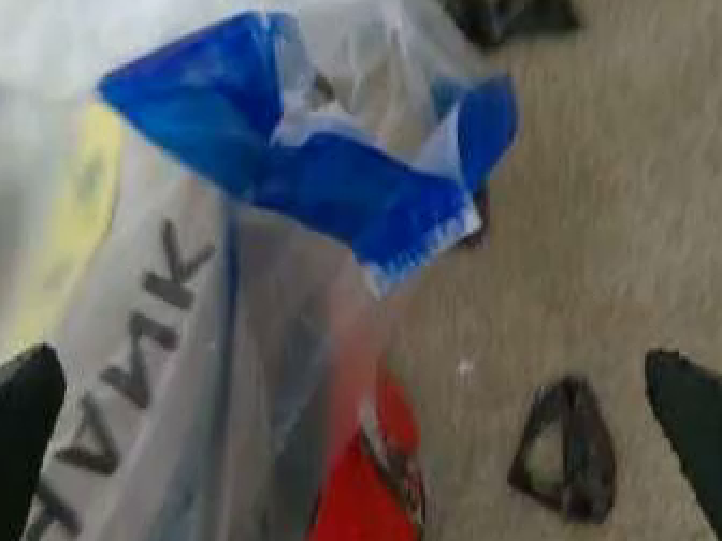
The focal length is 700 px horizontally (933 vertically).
Input: What's the distance to the point at (598, 342) from the camera position in centimetres?
Output: The estimated depth of the point at (598, 342) from the camera is 43.5 centimetres.
Input: What's the distance to the point at (471, 481) from the camera position in centimetres?
Output: The estimated depth of the point at (471, 481) from the camera is 44.1 centimetres.
Input: What's the distance to the point at (495, 329) from the camera position in centimetres?
Output: The estimated depth of the point at (495, 329) from the camera is 46.7 centimetres.
Input: What's the distance to the point at (576, 426) from the camera position in centimetres?
Output: The estimated depth of the point at (576, 426) from the camera is 42.4 centimetres.
Input: What's the distance to the point at (581, 245) from the camera position in centimetres?
Output: The estimated depth of the point at (581, 245) from the camera is 45.9 centimetres.
Input: What's the distance to the point at (488, 213) from the camera position in centimetres?
Output: The estimated depth of the point at (488, 213) from the camera is 49.5 centimetres.
Input: Give the depth of the point at (3, 423) relative to the camera. I need it in centimetres.
Output: In camera coordinates, the point at (3, 423) has a depth of 9.2 centimetres.
